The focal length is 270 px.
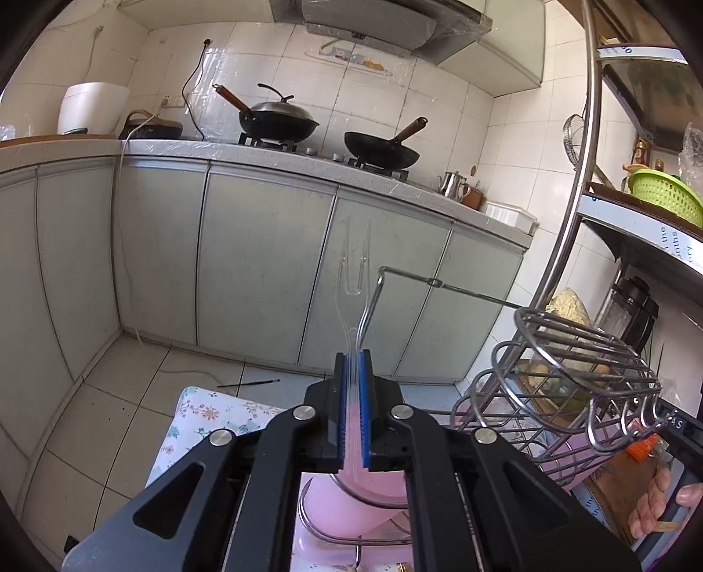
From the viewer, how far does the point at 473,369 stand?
1119mm

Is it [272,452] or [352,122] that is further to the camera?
[352,122]

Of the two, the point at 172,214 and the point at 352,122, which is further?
the point at 352,122

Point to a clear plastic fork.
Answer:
[353, 308]

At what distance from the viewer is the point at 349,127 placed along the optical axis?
1.146 m

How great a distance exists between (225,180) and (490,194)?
3.895 feet

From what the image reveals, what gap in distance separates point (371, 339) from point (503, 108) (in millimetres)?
1401

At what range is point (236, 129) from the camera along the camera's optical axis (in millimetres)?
1055

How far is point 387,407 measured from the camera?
86 mm

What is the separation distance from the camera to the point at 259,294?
84.0 cm

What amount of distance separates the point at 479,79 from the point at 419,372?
152.9 cm

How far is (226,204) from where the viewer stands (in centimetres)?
70.3

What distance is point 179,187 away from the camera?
65.0cm

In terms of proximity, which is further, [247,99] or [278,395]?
[247,99]

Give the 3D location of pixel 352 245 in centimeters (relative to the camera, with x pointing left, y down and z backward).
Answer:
(0.1, -13.5, -81.9)

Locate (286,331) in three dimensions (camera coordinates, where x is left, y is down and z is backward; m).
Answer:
(0.228, 0.142, -0.914)

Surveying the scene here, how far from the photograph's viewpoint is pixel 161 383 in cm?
73.4

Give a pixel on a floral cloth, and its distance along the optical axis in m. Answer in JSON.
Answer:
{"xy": [206, 418], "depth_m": 0.240}

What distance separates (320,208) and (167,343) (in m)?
0.785
